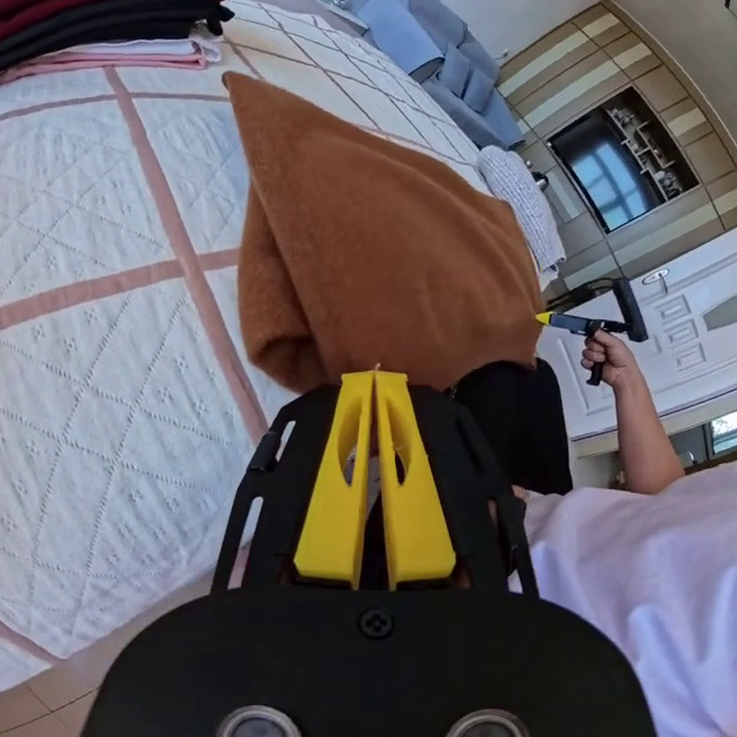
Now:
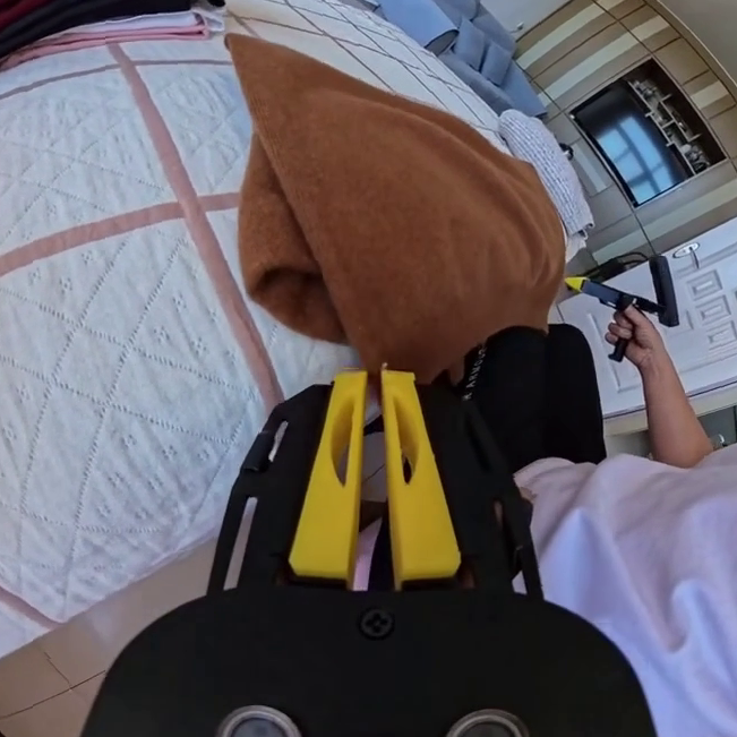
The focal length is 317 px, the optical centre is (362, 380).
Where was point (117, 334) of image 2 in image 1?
[123, 395]
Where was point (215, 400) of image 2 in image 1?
[215, 456]
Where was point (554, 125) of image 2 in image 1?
[531, 152]
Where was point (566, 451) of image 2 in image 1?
[534, 483]
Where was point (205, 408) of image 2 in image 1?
[206, 463]
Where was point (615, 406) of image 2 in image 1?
[585, 429]
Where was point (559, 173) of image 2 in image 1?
[534, 210]
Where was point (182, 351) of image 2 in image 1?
[185, 411]
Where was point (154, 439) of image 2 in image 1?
[159, 494]
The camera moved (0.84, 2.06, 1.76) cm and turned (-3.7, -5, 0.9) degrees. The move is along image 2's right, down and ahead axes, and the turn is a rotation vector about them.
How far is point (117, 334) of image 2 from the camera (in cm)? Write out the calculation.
Match in image 1: (123, 395)
Lens distortion: too large to triangulate
Depth by eye ≈ 11.5 cm
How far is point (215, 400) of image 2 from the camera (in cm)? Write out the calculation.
Match in image 1: (215, 456)
Lens distortion: too large to triangulate
Depth by eye ≈ 14.2 cm
